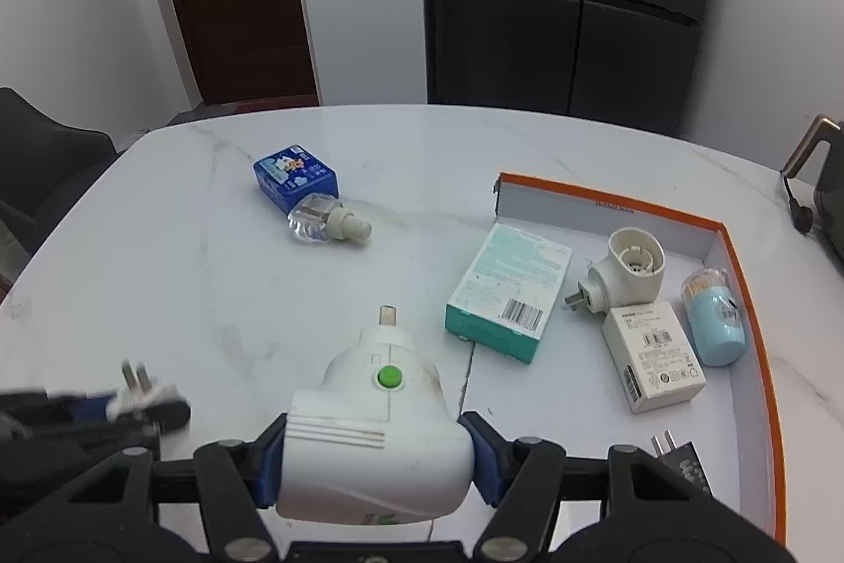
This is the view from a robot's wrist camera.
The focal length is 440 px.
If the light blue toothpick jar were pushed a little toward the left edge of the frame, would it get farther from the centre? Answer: No
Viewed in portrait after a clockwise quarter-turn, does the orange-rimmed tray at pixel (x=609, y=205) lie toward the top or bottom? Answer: Bottom
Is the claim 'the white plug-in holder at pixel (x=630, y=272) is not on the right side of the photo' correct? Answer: No
